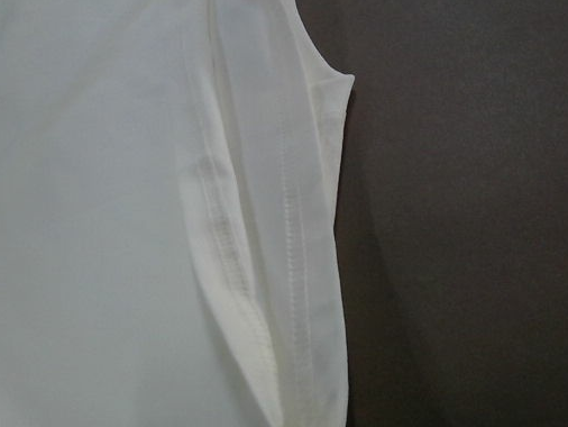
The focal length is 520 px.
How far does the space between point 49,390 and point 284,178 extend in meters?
0.142

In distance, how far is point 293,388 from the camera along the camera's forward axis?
0.193 meters

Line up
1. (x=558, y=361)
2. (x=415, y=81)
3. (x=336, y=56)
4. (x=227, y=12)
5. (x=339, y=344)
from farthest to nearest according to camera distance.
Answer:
(x=227, y=12) → (x=336, y=56) → (x=415, y=81) → (x=339, y=344) → (x=558, y=361)

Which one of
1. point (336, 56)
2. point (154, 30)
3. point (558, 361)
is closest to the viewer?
point (558, 361)

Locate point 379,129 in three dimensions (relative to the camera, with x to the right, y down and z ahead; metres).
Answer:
(0.044, -0.039, 0.239)

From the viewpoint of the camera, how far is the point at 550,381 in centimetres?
17.0

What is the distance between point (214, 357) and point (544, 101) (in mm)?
173

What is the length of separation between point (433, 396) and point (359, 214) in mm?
77

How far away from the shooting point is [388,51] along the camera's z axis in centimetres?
26.0

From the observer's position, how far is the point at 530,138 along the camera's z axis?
0.211 meters

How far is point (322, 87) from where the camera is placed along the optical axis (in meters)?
0.258

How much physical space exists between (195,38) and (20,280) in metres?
0.171

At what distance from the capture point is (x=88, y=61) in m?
0.348

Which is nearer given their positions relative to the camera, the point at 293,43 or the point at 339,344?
the point at 339,344

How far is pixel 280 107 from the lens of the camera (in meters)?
0.258

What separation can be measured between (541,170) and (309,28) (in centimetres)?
15.0

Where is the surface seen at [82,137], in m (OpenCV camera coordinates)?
(-0.122, -0.046, 0.310)

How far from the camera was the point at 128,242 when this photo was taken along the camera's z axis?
0.259m

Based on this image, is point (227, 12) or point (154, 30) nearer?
point (227, 12)

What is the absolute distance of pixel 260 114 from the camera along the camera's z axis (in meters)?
0.260

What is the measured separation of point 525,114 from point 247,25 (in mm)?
158

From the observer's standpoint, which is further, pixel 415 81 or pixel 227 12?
pixel 227 12

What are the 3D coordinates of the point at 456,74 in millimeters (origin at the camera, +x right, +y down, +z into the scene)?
(80, -64, 239)
